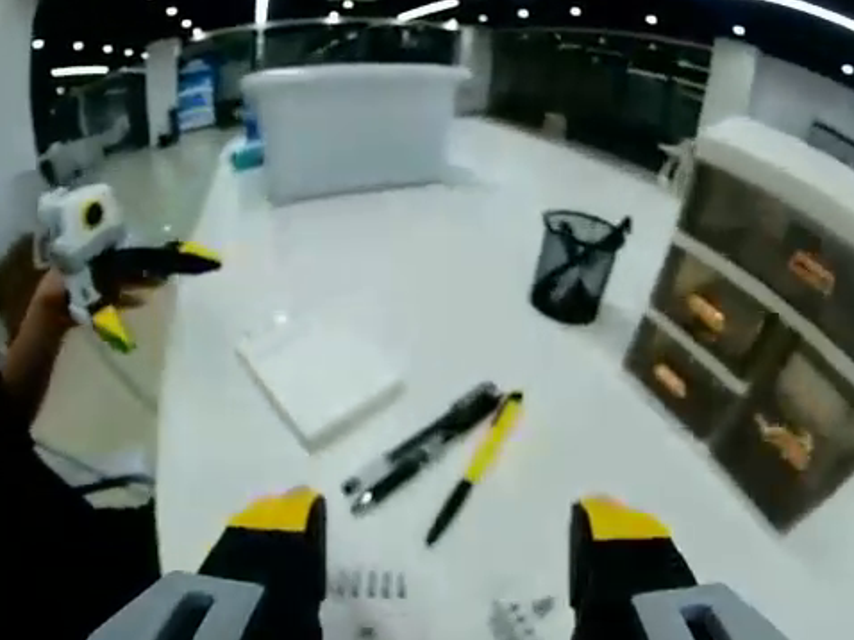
Edge to edge, the cup spans 0.075 metres.
The large white box @ (354, 126) lies at a distance from the cup @ (576, 265) of about 0.460 metres.
Between the yellow pen and the large white box, the one lying at greater depth is the large white box.
